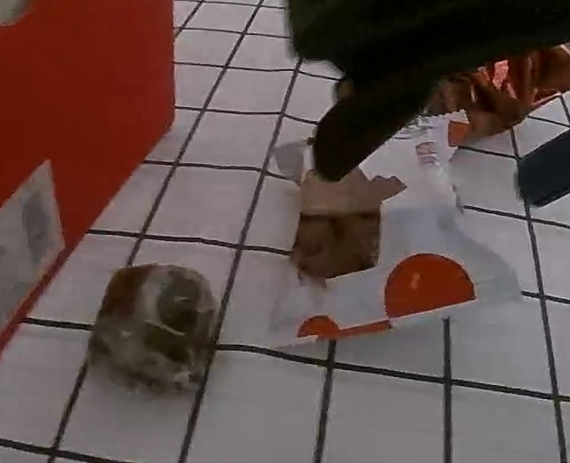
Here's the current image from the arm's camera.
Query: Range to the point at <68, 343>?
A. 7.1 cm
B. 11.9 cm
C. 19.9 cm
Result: C. 19.9 cm
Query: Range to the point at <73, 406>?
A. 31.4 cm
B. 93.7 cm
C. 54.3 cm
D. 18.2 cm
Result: D. 18.2 cm
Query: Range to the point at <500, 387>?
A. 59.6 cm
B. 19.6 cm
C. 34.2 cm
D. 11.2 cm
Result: B. 19.6 cm
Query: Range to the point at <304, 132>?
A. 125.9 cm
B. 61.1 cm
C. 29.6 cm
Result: C. 29.6 cm
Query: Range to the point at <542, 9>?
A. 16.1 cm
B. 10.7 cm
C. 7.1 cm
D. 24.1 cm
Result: B. 10.7 cm
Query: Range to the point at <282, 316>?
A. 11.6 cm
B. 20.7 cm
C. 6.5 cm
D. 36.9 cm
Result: B. 20.7 cm
